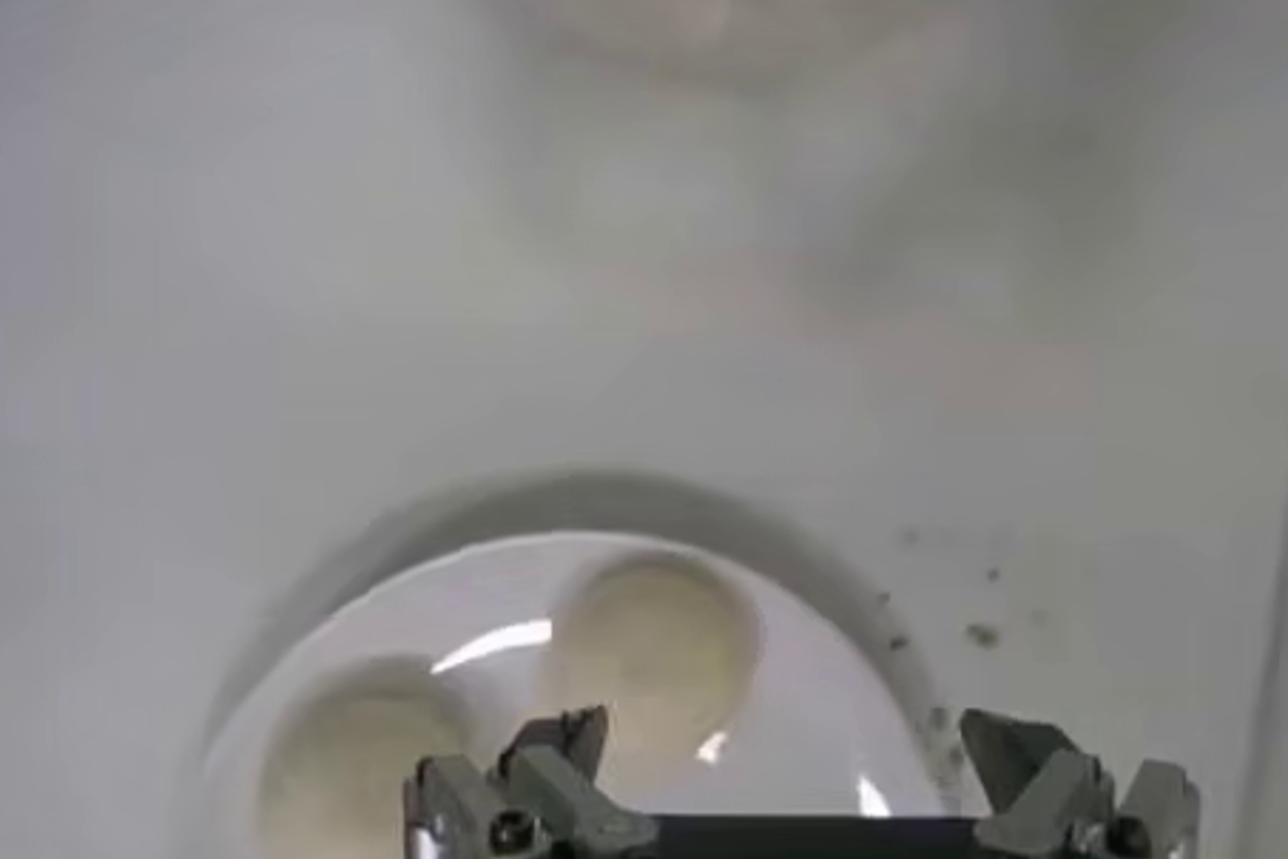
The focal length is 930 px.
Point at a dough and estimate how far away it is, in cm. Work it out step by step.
Location: (655, 638)
Opposite edges: (581, 594), (729, 719)
Size in the image = √((729 - 581)² + (719 - 594)²) = 194 px
True size ≈ 8.2 cm
Distance from the camera = focal length × true size / size in the image = 930 × 8.2 / 194 = 39.3 cm
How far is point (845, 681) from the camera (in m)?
0.391
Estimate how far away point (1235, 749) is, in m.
0.444
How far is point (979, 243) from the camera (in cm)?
42.1
